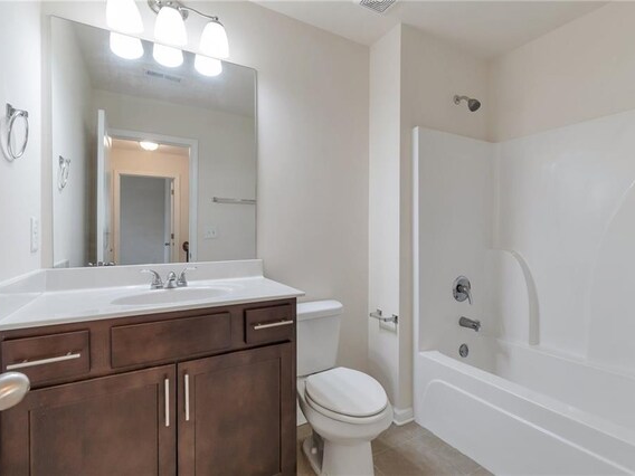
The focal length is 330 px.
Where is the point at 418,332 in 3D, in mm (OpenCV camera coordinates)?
(611, 567, 1984)

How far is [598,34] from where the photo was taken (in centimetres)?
184

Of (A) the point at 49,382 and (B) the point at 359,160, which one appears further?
(B) the point at 359,160

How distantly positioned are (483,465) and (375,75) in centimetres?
229

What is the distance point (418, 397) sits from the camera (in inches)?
77.7

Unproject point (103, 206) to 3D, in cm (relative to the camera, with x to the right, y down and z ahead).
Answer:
(-99, -15, 160)

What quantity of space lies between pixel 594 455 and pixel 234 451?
132 centimetres

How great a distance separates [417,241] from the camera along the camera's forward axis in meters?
1.99

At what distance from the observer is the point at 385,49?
2111 mm

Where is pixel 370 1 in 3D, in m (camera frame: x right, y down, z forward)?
(0.29, -1.27, 1.79)

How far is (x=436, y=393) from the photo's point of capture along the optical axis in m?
1.85

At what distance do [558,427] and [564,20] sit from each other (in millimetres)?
2229

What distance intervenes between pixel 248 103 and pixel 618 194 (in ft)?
6.80

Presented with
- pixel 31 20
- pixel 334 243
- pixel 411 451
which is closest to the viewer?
pixel 31 20

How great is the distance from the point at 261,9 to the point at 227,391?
6.42 ft

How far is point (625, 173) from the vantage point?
5.62 ft

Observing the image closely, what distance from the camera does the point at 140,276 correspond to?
63.6 inches

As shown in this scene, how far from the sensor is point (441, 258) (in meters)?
2.08

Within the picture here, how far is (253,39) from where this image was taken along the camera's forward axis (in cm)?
187

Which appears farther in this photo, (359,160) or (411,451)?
(359,160)

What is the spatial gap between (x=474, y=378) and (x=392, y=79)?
1.75 m

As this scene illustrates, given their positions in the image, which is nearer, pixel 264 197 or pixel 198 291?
pixel 198 291

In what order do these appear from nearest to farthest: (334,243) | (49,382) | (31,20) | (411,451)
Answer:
(49,382)
(31,20)
(411,451)
(334,243)
